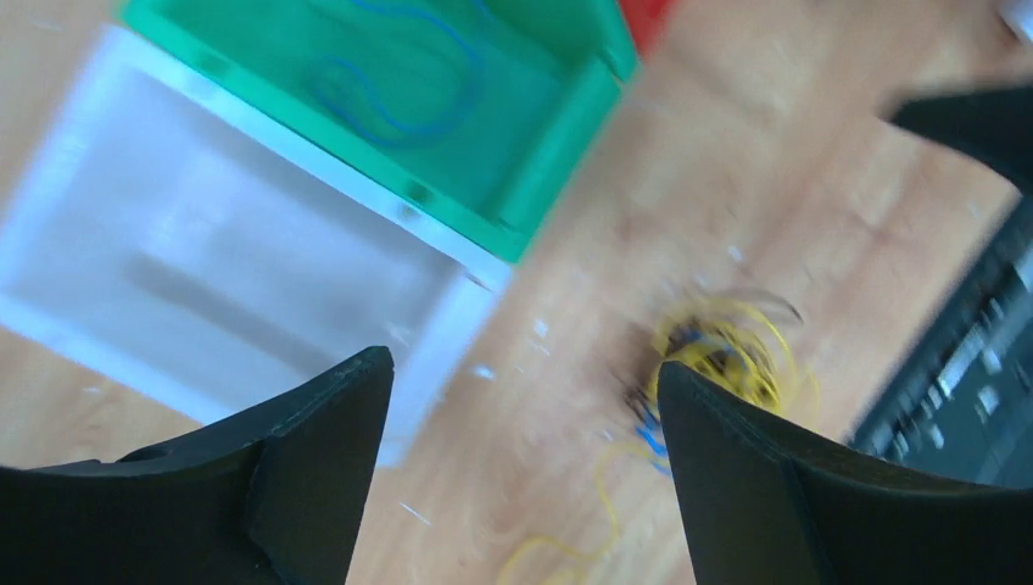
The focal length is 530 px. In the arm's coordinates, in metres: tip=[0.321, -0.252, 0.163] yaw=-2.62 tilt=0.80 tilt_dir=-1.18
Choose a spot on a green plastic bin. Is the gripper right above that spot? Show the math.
Green plastic bin: pixel (511, 90)
Going straight down, the gripper lands at: (494, 313)
Gap right in the picture ≈ 0.009 m
Gap up in the picture ≈ 0.120 m
Picture right, in the arm's axes = (cos(yaw), sin(yaw)) = (cos(-2.62), sin(-2.62)) = (-0.867, -0.498)
Picture up, in the arm's axes = (-sin(yaw), cos(yaw)) = (0.498, -0.867)
Move = gap right × picture right + gap up × picture up = 0.009 × (-0.867, -0.498) + 0.120 × (0.498, -0.867) = (0.052, -0.109) m
Target = tip + move = (0.321, -0.252) + (0.052, -0.109) = (0.373, -0.361) m
Length of the move = √(0.052² + (-0.109)²) = 0.121 m
Lined up (within 0.02 m)? 0.121 ≥ 0.02, so no
